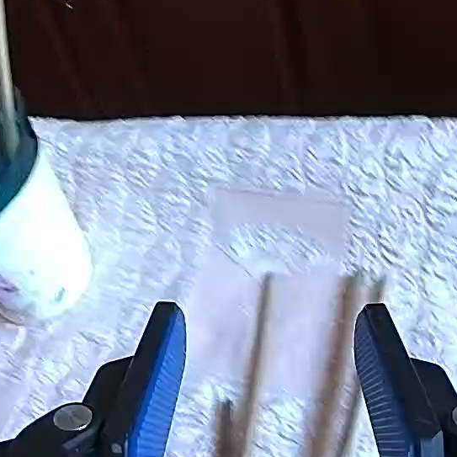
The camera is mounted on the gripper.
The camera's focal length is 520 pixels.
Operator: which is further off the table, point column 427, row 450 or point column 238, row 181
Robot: point column 427, row 450
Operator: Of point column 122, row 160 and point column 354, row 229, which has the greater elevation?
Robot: point column 122, row 160
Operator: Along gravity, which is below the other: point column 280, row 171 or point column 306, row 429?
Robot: point column 306, row 429
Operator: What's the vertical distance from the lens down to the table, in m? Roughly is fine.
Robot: 0.28 m
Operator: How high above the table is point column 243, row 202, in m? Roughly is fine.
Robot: 0.02 m
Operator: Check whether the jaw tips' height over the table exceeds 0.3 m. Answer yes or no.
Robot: no
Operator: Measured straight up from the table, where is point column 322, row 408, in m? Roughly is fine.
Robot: 0.00 m
